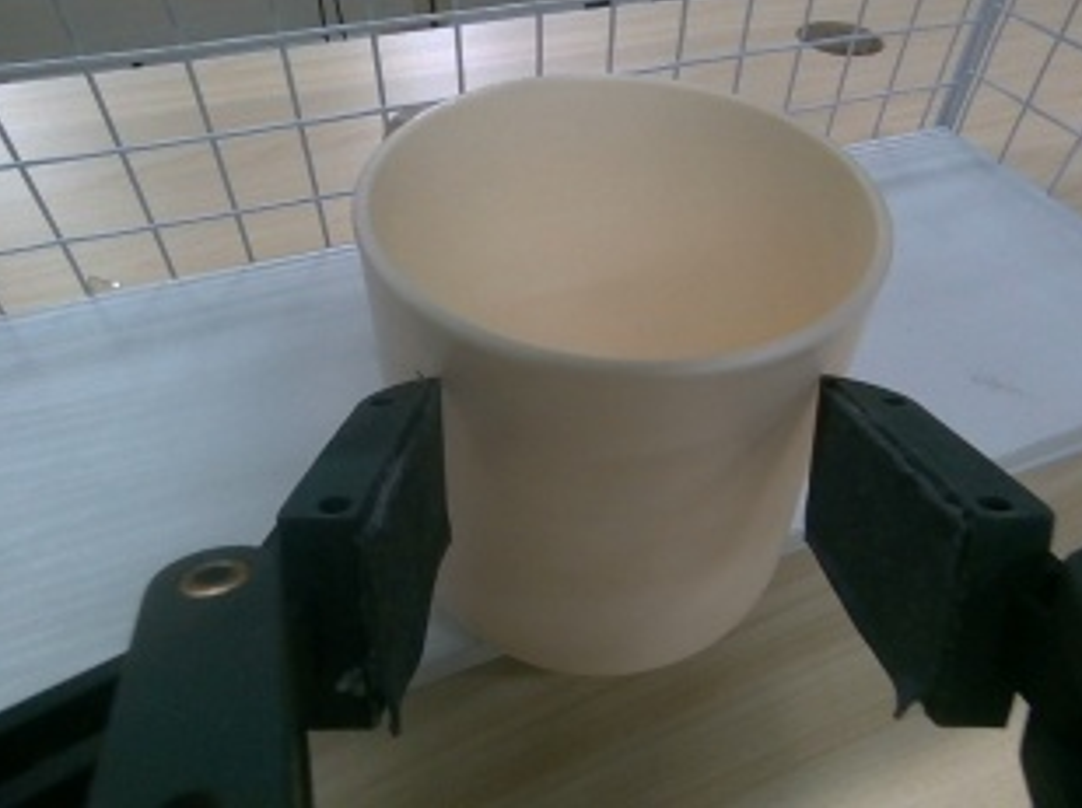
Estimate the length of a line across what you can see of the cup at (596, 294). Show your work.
True size ≈ 12.7 cm
Opposite edges: (470, 632), (675, 85)
Size in the image = √((675 − 470)² + (632 − 85)²) = 584 px
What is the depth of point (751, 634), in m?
0.181
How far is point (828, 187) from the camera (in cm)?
14.4
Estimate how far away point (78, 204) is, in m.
0.296
